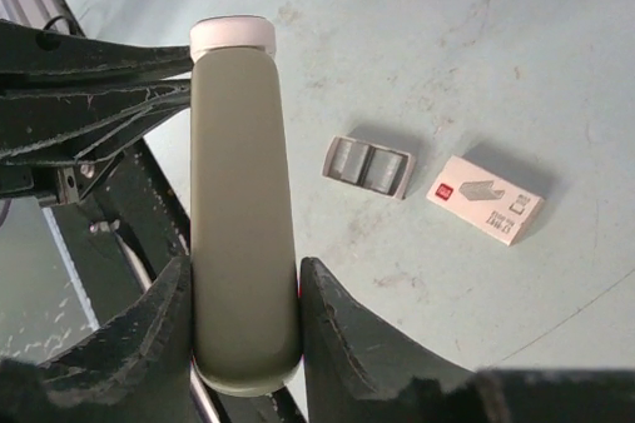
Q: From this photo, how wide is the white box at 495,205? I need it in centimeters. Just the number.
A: 3.0
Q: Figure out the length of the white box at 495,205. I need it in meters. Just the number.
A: 0.055
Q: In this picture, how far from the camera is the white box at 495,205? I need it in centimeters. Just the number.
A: 29.8
